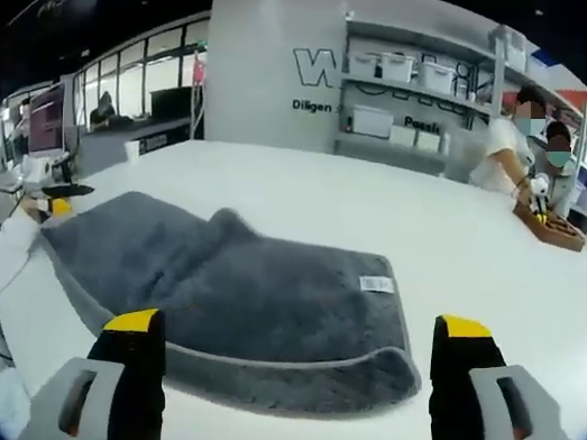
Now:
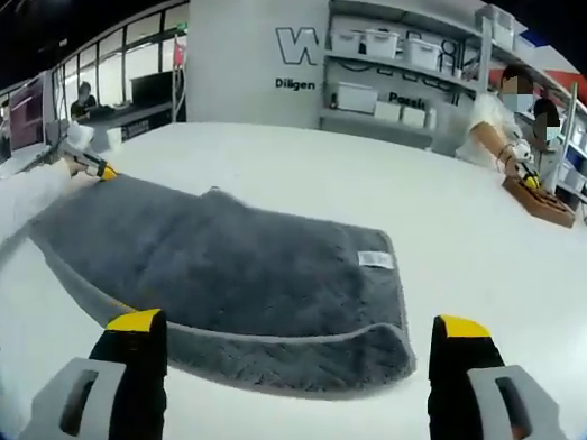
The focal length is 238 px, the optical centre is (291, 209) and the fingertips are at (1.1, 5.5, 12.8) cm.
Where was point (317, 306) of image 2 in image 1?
[323, 331]
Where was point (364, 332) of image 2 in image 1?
[371, 357]
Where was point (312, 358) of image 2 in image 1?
[323, 382]
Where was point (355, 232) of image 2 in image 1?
[355, 258]
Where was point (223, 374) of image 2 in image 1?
[239, 398]
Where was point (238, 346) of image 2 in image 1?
[250, 371]
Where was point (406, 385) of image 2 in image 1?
[413, 403]
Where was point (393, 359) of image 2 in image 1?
[400, 381]
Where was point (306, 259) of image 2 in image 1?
[310, 285]
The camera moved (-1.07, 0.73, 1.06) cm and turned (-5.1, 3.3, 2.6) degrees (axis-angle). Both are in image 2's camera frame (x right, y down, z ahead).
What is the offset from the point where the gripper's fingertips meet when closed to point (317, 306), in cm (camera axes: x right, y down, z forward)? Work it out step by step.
Match in image 1: (323, 331)
Lens distortion: too large to triangulate
Depth ≈ 24.6 cm
Right of the camera ≈ 2.9 cm
Down from the camera ≈ 10.7 cm
Offset = (right, down, depth) − fingertips = (2.9, 10.7, 24.6) − (1.1, 5.5, 12.8) = (1.8, 5.2, 11.8) cm
Between the fingers? no
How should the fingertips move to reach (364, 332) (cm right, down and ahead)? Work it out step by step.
Match in image 1: (371, 357)
Lens distortion: too large to triangulate
Depth ≈ 21.0 cm
Right of the camera ≈ 7.4 cm
Down from the camera ≈ 12.5 cm
Offset = (right, down, depth) − fingertips = (7.4, 12.5, 21.0) − (1.1, 5.5, 12.8) = (6.3, 7.0, 8.2) cm
Between the fingers? no
